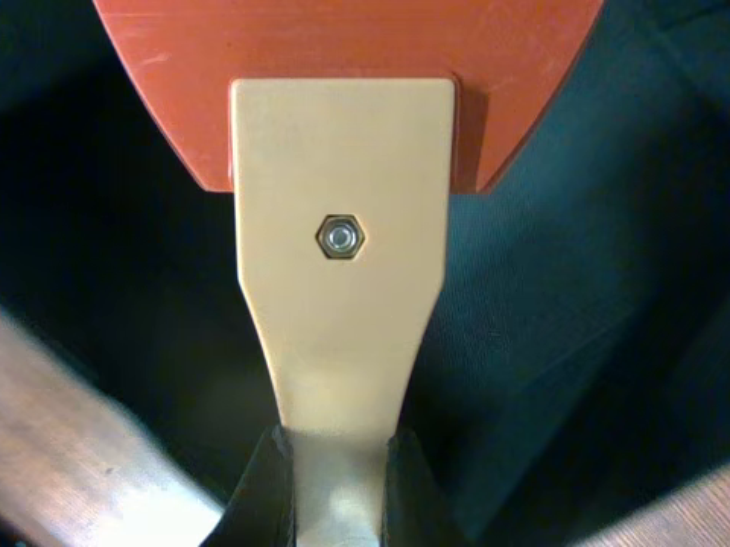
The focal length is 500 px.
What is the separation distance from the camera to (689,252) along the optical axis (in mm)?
180

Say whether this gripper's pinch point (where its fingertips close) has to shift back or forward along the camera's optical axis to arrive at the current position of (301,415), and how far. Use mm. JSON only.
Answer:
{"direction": "back", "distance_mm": 23}

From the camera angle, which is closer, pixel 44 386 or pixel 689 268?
pixel 689 268

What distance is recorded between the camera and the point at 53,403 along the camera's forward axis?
0.231 metres

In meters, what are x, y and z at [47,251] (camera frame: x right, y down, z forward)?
(-0.100, -0.007, 0.149)

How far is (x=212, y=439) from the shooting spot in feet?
0.473

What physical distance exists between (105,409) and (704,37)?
27.3cm

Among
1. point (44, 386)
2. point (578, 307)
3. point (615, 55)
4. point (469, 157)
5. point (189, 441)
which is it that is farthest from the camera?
point (44, 386)

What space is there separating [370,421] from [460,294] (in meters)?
0.126

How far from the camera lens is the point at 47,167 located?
0.554 feet

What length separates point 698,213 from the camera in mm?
175

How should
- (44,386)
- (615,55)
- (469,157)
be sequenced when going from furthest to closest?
(44,386), (615,55), (469,157)

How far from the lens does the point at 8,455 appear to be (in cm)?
24.4

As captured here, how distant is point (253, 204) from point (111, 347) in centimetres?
10.9

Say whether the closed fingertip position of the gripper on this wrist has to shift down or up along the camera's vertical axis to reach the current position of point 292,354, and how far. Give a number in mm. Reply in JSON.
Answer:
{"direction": "up", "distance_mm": 23}

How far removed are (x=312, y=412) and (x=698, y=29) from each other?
0.519 feet

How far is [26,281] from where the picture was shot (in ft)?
0.440

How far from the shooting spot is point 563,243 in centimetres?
18.3

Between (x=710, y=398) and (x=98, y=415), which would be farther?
(x=98, y=415)

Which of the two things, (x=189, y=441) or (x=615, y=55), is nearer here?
(x=189, y=441)

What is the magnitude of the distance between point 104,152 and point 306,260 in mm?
157

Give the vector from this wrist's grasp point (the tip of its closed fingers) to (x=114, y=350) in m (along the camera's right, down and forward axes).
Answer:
(-0.070, -0.011, 0.049)

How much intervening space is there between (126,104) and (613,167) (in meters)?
0.176

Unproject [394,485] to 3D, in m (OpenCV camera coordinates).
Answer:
(0.004, 0.029, 0.069)

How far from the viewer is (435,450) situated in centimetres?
21.4

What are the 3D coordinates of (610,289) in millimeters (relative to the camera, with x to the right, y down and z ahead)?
(90, 6, 187)

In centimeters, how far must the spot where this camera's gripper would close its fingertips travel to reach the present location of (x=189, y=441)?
6.3
